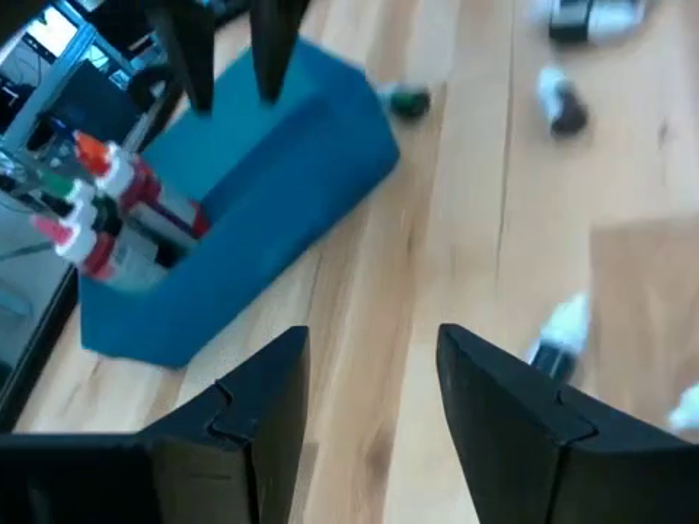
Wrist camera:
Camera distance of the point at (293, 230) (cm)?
~31.1 cm
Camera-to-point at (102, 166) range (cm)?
~34.7 cm
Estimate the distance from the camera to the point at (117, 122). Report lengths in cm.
~325.6 cm
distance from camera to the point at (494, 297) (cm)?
~23.7 cm
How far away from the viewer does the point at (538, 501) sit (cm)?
~6.5 cm
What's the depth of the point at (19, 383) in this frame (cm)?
~44.3 cm
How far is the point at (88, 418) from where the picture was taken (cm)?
~37.3 cm
